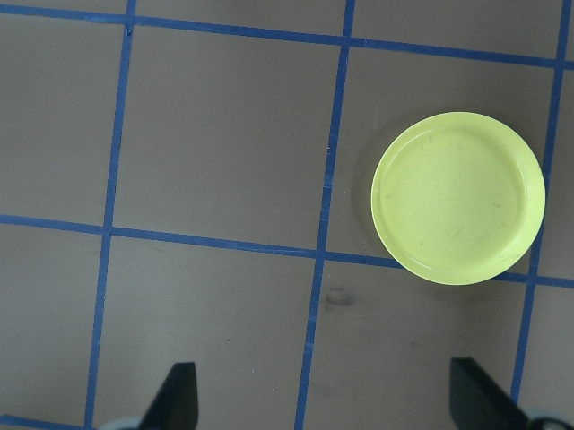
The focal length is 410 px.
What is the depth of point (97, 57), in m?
0.463
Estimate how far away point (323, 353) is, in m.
0.471
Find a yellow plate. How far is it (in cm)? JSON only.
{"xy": [457, 198], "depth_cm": 45.7}
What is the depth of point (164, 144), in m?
0.466
